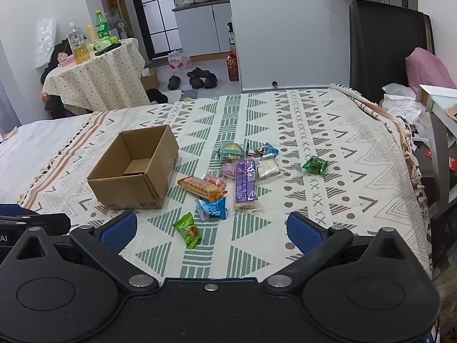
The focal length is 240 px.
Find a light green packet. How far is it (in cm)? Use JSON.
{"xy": [188, 230], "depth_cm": 41.4}
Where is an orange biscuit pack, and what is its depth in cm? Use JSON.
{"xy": [202, 187], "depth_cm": 47.6}
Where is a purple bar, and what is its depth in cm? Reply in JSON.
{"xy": [246, 183], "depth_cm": 46.5}
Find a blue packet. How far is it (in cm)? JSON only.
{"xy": [212, 208], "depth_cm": 43.7}
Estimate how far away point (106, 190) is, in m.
0.460
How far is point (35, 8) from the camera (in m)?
1.261
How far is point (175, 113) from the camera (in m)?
0.860
